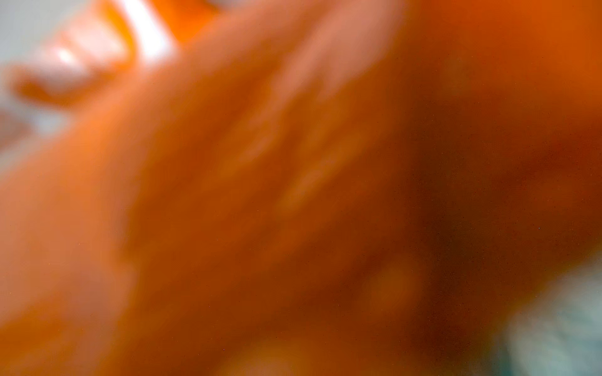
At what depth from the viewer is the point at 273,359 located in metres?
0.060

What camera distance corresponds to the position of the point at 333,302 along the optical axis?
6.8 centimetres

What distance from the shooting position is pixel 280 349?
6.3cm

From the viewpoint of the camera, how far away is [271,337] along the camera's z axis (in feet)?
0.216
